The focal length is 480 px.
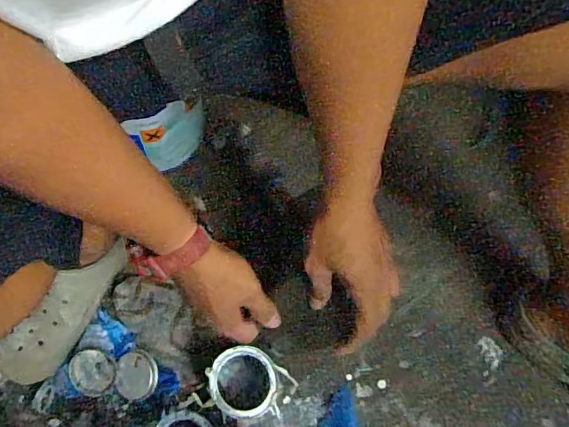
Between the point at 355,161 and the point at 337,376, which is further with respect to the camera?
the point at 337,376

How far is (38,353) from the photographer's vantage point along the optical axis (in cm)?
57.5

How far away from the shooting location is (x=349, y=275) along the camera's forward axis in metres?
0.463

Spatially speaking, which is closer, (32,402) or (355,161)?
(355,161)

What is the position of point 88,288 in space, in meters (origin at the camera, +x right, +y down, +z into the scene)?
(-0.260, 0.099, 0.601)

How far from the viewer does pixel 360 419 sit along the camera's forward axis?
0.620m

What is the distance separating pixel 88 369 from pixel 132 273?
5.19 inches

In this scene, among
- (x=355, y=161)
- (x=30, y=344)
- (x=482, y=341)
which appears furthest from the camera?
(x=482, y=341)

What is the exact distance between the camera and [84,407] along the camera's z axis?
579 mm

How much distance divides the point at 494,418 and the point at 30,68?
2.054ft

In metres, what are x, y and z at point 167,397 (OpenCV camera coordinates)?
(-0.144, 0.224, 0.569)

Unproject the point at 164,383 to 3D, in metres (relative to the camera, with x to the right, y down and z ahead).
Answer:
(-0.149, 0.209, 0.575)

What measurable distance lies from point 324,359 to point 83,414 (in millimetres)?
314

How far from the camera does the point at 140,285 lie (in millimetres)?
623

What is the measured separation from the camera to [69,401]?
0.581 metres

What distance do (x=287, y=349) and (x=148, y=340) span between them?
0.182m

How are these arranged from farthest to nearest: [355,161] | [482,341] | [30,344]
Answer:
[482,341]
[30,344]
[355,161]

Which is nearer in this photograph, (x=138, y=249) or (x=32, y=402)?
(x=138, y=249)

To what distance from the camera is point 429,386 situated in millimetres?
636

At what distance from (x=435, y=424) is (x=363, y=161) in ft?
1.288

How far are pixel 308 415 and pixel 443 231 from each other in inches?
11.66

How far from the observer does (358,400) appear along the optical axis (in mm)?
628

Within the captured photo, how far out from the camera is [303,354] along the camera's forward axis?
637 millimetres
